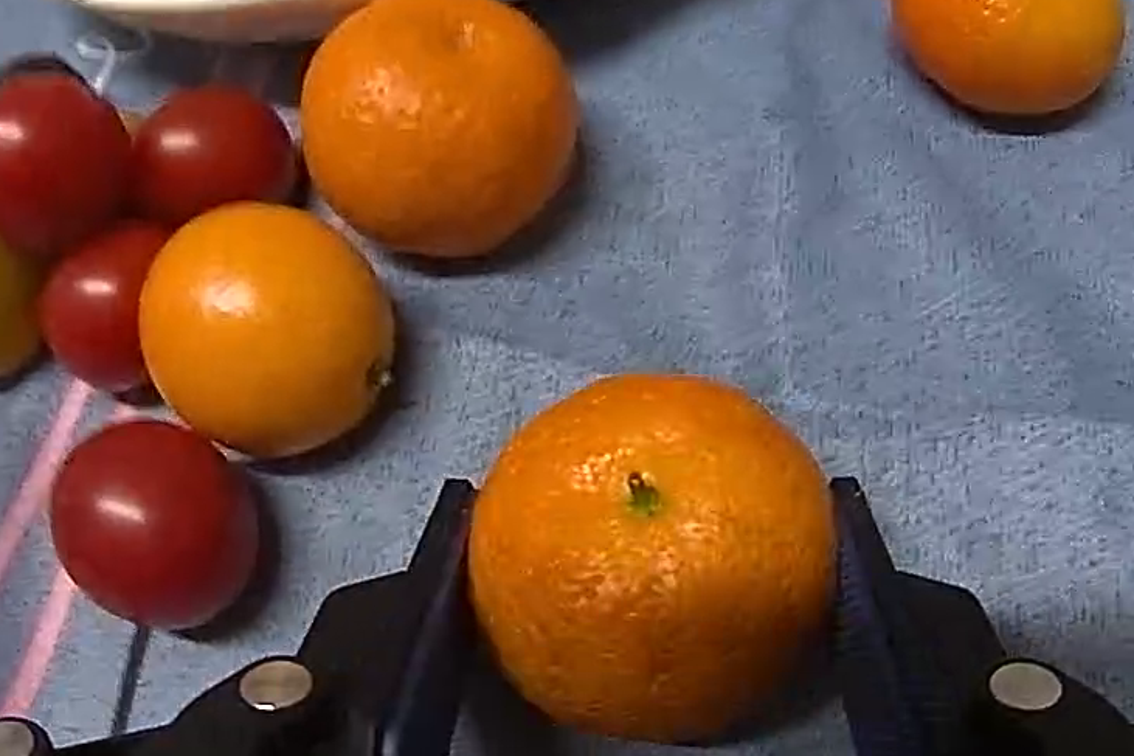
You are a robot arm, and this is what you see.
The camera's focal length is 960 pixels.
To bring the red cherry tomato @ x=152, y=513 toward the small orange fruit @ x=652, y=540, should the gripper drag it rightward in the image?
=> yes
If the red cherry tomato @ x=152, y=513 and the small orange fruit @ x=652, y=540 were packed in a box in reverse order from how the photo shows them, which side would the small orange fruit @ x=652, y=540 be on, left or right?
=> left
